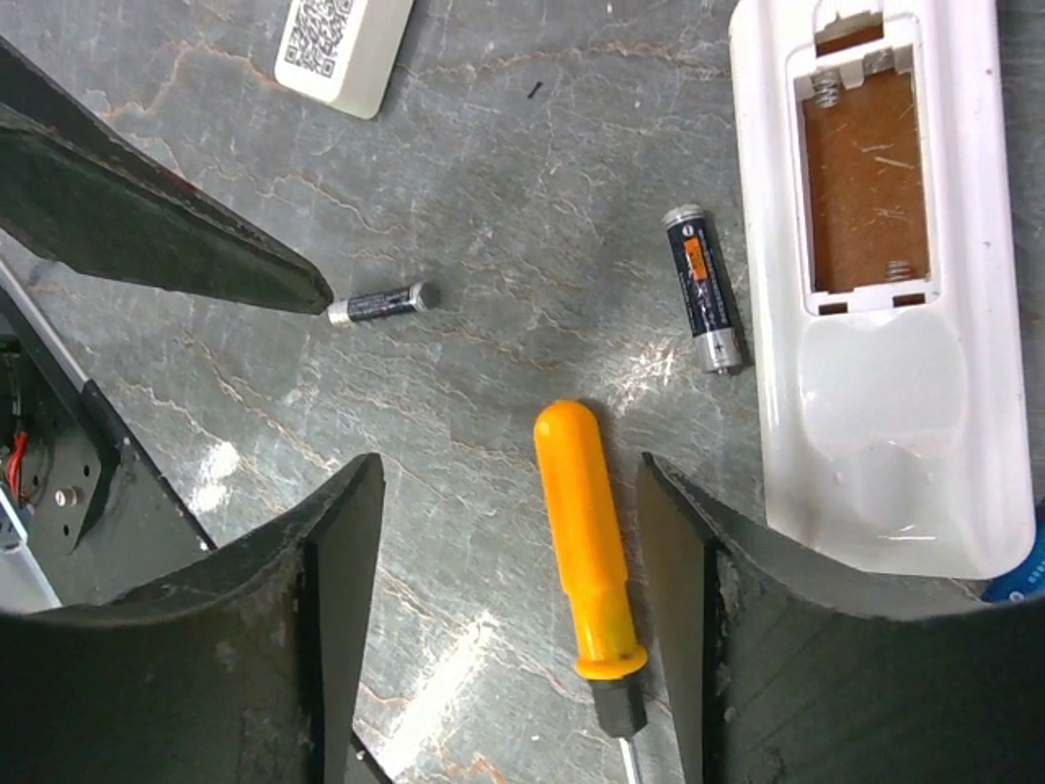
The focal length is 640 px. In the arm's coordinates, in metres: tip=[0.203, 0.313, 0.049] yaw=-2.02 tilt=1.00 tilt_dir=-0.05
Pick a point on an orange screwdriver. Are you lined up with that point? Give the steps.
Orange screwdriver: pixel (585, 539)
Where the gripper would land if lowered straight down: (562, 460)
Error right in the image: about 0.006 m
Error up in the image: about -0.022 m
Image right, in the arm's axes = (cos(yaw), sin(yaw)) = (cos(-2.02), sin(-2.02)) = (-0.434, -0.901)
Image up, in the arm's axes = (-sin(yaw), cos(yaw)) = (0.901, -0.434)
Move = error right * image right + error up * image up = 0.006 * (-0.434, -0.901) + (-0.022) * (0.901, -0.434) = (-0.022, 0.004) m
Goal = tip + move = (0.203, 0.313) + (-0.022, 0.004) = (0.181, 0.317) m
Length of the move = sqrt((-0.022)^2 + 0.004^2) = 0.022 m
Lined up (within 0.02 m)? 0.022 >= 0.02, so no
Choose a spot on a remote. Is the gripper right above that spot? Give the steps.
Remote: pixel (964, 327)
Where the gripper would land if lowered straight down: (562, 460)
Error right in the image: about 0.090 m
Error up in the image: about 0.030 m
Image right, in the arm's axes = (cos(yaw), sin(yaw)) = (cos(-2.02), sin(-2.02)) = (-0.434, -0.901)
Image up, in the arm's axes = (-sin(yaw), cos(yaw)) = (0.901, -0.434)
Move = error right * image right + error up * image up = 0.090 * (-0.434, -0.901) + 0.030 * (0.901, -0.434) = (-0.012, -0.094) m
Goal = tip + move = (0.203, 0.313) + (-0.012, -0.094) = (0.191, 0.219) m
Length of the move = sqrt((-0.012)^2 + (-0.094)^2) = 0.095 m
Lined up (within 0.02 m)? 0.095 >= 0.02, so no
